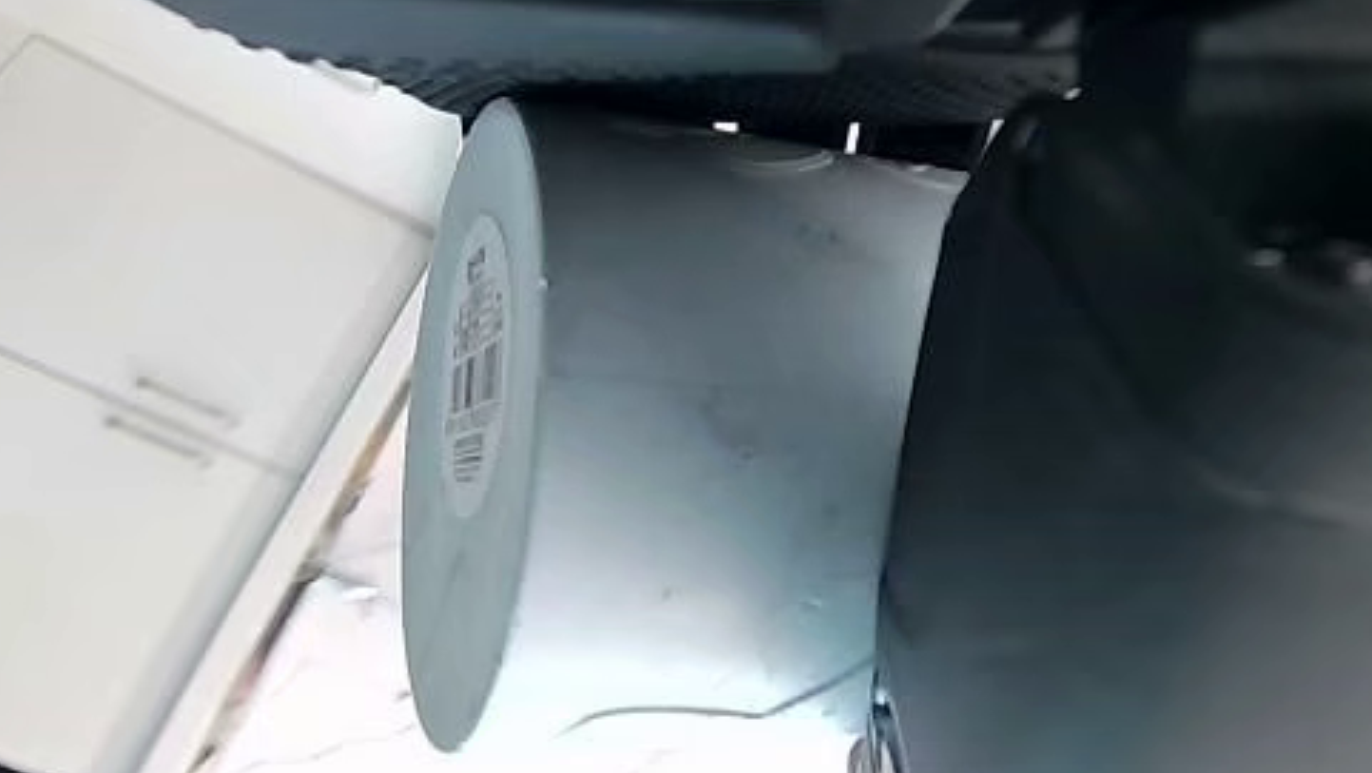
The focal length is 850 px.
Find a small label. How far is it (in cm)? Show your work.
Location: (477, 352)
Opposite edges: (468, 515), (485, 218)
Span in the image = √((485 − 468)² + (515 − 218)²) = 297 px
Real span ≈ 2.8 cm
Distance = focal length × real span / span in the image = 850 × 2.8 / 297 = 8.0 cm
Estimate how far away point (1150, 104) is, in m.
0.05
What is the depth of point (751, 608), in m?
0.07
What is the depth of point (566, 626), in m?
0.07
